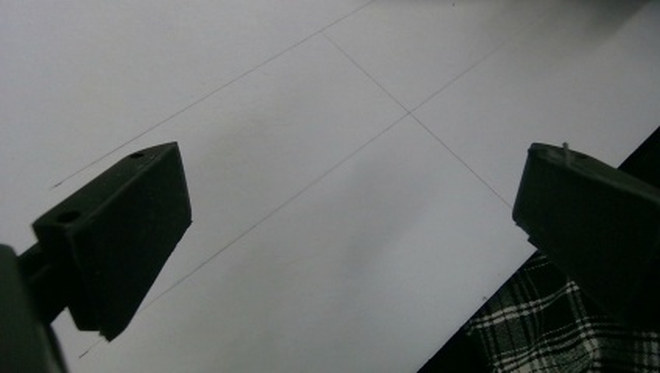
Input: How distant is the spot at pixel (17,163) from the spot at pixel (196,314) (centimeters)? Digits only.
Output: 14.6
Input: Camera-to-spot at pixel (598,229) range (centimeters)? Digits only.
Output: 6.8
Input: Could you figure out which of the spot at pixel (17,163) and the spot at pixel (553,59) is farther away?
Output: spot at pixel (553,59)
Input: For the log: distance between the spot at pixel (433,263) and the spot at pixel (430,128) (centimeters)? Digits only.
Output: 8.5
